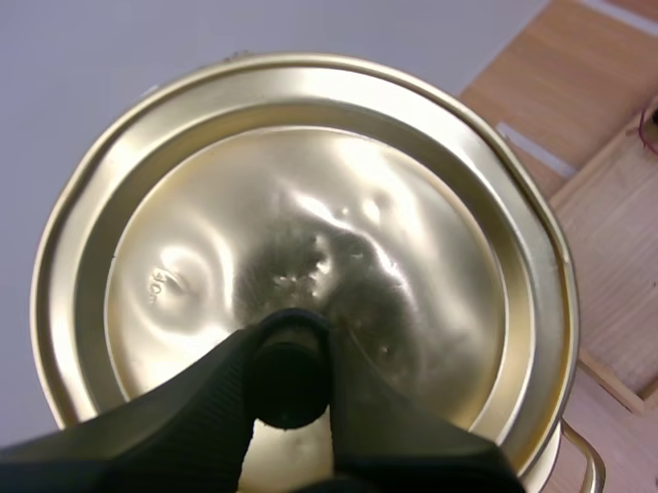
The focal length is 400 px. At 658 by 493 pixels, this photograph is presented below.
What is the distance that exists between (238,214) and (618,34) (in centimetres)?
45.2

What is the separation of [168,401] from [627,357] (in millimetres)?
367

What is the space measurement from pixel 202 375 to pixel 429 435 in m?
0.05

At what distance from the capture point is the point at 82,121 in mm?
516

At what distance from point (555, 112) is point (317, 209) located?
35.8 centimetres

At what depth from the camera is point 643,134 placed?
35.8cm

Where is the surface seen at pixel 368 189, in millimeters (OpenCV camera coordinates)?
(12, -21, 149)

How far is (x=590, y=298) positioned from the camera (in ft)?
1.11

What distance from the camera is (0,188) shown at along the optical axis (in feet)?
1.65

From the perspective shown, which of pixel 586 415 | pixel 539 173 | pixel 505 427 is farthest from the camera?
pixel 539 173

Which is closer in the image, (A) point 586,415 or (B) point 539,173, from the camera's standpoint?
(A) point 586,415

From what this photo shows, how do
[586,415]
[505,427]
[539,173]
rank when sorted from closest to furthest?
[505,427]
[586,415]
[539,173]

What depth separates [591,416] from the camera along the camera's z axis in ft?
1.06

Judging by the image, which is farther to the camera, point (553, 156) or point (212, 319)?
point (553, 156)

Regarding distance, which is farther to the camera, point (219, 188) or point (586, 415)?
point (586, 415)

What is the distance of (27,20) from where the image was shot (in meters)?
0.60

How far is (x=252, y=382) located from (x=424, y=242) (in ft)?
0.25

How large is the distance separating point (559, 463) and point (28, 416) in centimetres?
43.7

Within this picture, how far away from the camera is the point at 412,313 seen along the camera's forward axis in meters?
0.15

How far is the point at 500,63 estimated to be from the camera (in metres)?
0.43

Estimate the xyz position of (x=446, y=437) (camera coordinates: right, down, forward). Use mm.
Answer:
(17, 30, 62)

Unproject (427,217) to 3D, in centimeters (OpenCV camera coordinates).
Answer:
(3.3, -1.0, 14.7)

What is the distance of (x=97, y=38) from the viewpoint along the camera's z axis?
55.5 cm
